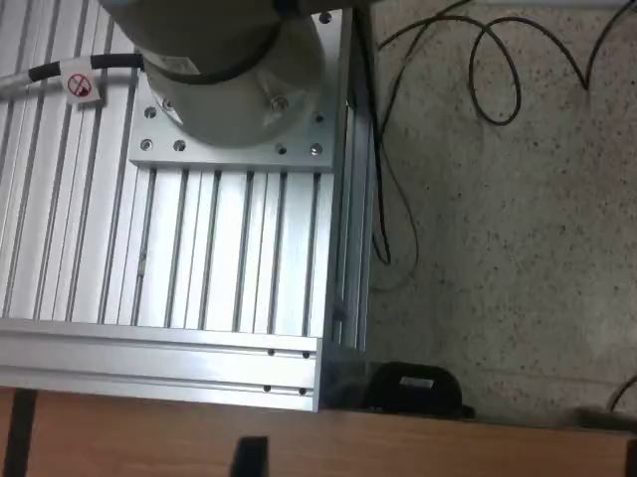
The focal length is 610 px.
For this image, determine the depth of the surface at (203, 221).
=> Maybe 0.542 m.
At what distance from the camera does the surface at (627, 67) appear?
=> Looks like 1.337 m.
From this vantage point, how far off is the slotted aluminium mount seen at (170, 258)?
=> That's 0.539 m.
